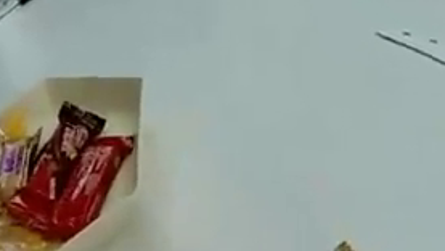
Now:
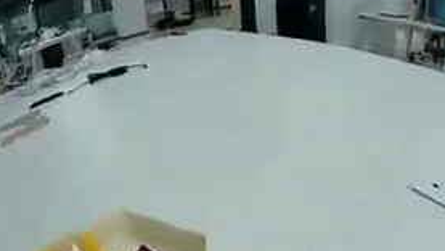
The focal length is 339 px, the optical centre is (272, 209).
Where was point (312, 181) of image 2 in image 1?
[265, 31]
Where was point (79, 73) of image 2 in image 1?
[9, 0]
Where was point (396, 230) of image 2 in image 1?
[368, 68]
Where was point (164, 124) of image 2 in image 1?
[98, 13]
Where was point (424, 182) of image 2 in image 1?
[394, 30]
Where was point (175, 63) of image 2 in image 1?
out of view
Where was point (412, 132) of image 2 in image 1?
out of view
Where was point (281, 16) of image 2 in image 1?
out of view
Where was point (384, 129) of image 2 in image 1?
out of view
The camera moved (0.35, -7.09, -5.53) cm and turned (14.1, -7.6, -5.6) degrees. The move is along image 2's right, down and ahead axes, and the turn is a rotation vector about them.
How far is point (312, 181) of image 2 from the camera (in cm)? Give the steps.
In image 1: (265, 31)
Lens distortion: too large to triangulate
Estimated depth ≈ 43.1 cm
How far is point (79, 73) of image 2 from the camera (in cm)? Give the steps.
In image 1: (9, 0)
Lens distortion: too large to triangulate
Estimated depth ≈ 109.7 cm
